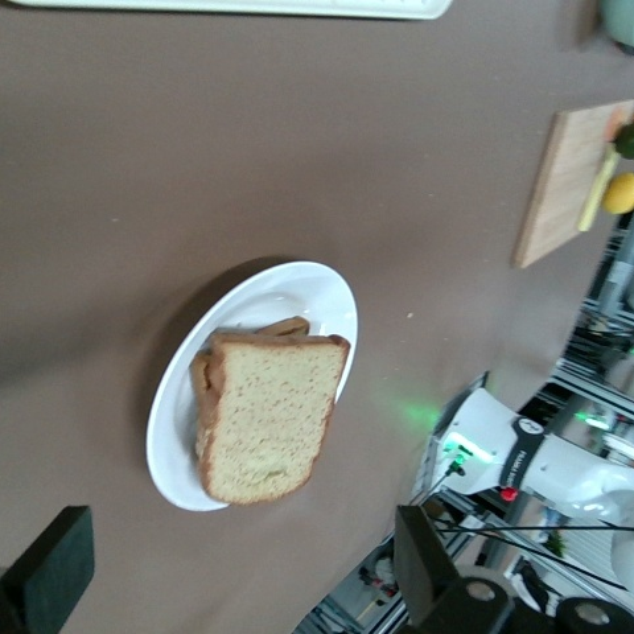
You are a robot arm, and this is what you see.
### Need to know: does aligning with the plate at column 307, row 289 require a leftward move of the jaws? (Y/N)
N

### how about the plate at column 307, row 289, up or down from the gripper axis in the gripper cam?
up

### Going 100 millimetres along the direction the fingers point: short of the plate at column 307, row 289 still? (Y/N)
Y

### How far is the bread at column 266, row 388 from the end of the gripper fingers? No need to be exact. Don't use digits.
two hundred ten millimetres

